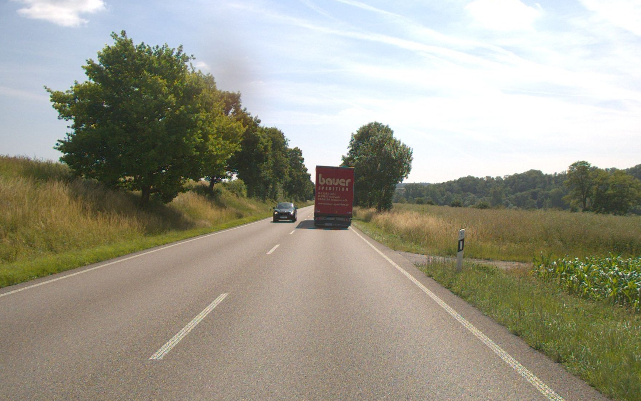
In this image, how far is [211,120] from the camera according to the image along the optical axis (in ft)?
98.0

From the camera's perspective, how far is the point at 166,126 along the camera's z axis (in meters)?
28.1

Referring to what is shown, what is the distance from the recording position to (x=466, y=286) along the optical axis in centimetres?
1040

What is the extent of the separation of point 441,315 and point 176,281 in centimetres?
557

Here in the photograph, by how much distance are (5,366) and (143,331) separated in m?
1.72

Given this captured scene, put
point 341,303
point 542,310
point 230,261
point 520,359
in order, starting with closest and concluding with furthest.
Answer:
point 520,359 < point 542,310 < point 341,303 < point 230,261

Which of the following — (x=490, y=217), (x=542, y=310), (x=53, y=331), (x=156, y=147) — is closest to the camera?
(x=53, y=331)

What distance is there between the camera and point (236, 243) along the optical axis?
74.3 ft

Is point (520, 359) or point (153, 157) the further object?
point (153, 157)

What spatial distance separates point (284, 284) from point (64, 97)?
931 inches

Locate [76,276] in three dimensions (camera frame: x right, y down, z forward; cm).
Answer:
(-502, 150, 1227)

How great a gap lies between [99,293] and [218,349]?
4.61m

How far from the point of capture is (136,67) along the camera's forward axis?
92.8ft

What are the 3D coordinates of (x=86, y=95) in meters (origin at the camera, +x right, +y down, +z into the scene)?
(-11.63, -4.98, 29.71)

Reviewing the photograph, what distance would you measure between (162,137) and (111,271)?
1524 centimetres

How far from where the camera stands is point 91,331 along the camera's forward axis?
282 inches

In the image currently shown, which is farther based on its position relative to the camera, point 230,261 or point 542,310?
point 230,261

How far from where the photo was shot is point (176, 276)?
12415 mm

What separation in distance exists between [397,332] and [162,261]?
32.0ft

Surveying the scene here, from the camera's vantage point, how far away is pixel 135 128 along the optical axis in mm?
32005

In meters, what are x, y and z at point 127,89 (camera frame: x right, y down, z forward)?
(-9.58, -5.24, 29.50)

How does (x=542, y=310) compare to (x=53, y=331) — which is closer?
(x=53, y=331)

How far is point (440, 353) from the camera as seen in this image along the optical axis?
6.15 metres
